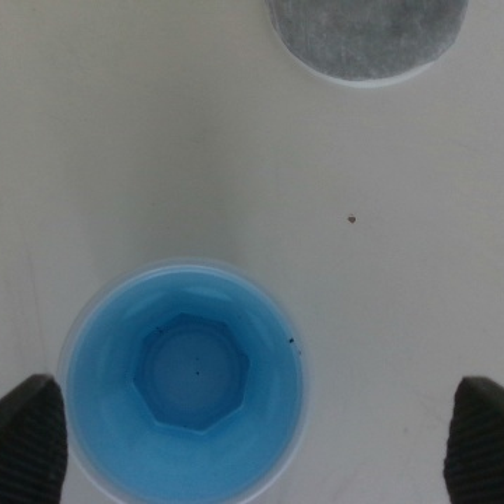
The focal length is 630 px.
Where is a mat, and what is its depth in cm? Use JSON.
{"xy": [367, 34], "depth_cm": 26.3}
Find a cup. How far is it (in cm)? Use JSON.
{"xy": [185, 378], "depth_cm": 24.5}
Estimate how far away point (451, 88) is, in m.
0.27
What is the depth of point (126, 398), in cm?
23.8
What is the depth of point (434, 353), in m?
0.25
